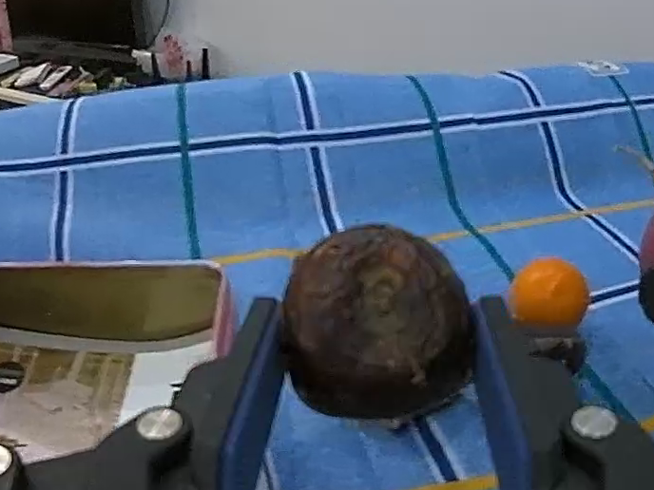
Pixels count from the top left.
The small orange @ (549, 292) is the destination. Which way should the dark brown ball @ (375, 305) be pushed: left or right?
right
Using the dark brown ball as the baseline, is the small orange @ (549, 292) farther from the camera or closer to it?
farther
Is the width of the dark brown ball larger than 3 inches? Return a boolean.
False
